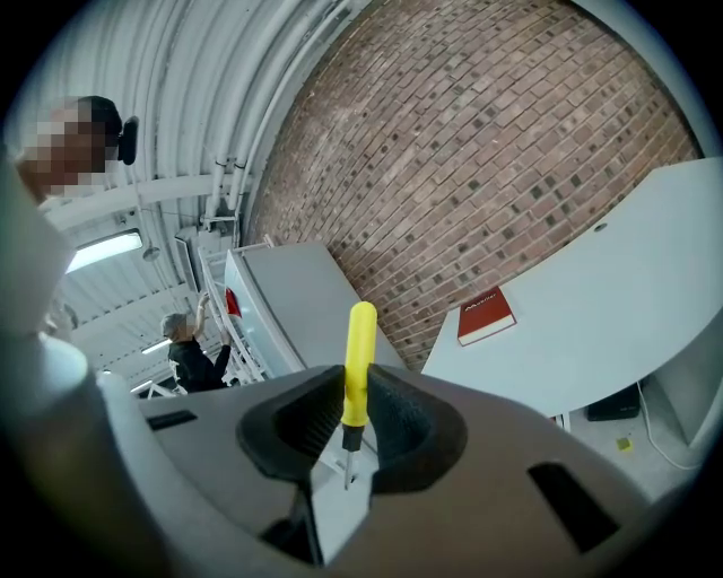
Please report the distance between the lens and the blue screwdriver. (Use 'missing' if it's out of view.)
missing
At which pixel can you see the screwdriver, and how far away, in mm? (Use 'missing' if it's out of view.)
[359, 349], 112 mm
